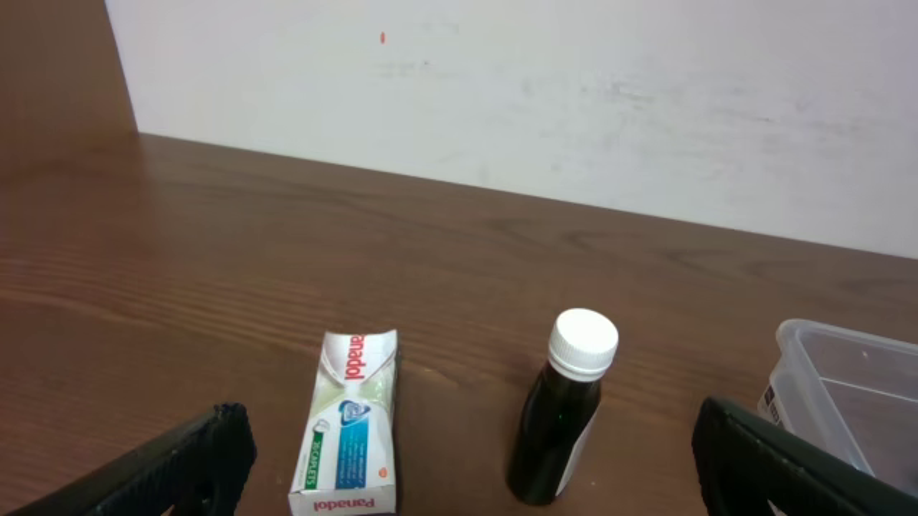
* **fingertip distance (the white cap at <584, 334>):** 13.1 centimeters
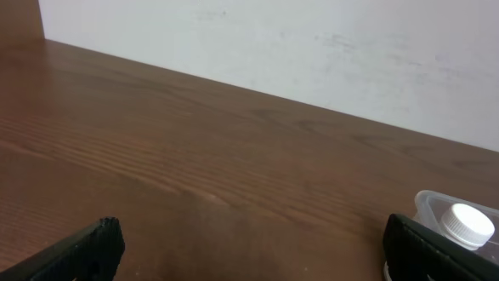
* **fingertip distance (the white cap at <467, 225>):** 20.4 centimeters
